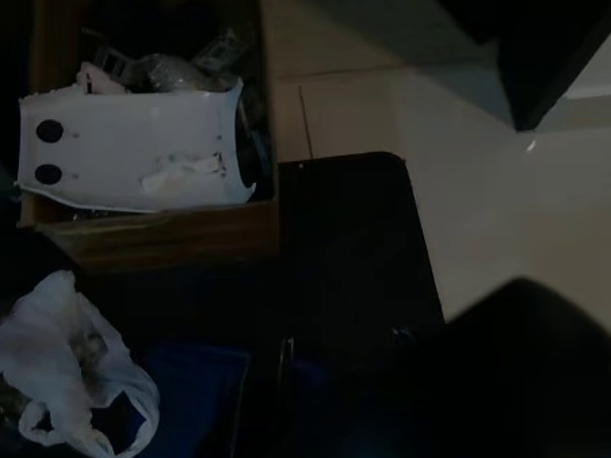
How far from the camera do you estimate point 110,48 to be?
0.807 meters

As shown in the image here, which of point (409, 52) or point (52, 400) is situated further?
point (409, 52)

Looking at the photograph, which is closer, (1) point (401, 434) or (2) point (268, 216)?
(1) point (401, 434)

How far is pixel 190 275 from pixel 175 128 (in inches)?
7.90

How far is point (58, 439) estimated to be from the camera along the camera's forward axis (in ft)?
2.111

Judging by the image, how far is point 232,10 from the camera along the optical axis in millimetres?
903

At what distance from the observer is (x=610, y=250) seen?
837mm

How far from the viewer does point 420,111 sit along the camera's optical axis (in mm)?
900

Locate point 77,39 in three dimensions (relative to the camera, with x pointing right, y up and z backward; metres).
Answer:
(-0.347, 0.287, -0.841)

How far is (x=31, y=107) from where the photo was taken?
0.656m

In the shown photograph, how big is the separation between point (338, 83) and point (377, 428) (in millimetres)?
871

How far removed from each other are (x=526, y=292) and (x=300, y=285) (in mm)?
664

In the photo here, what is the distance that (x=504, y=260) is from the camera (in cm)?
81.1

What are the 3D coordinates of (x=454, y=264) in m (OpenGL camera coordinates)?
(0.214, -0.052, -0.797)

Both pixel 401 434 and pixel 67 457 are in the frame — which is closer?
pixel 401 434

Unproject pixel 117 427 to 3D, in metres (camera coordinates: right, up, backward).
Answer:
(-0.237, -0.249, -0.675)

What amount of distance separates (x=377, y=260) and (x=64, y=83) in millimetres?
505

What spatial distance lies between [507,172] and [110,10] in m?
0.657

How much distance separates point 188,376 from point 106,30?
1.738ft

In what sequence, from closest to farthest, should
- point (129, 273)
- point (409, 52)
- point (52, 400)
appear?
point (52, 400) → point (129, 273) → point (409, 52)

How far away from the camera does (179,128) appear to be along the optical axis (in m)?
0.709

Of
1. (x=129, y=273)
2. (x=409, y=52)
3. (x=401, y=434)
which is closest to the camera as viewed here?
(x=401, y=434)

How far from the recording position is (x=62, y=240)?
0.646m
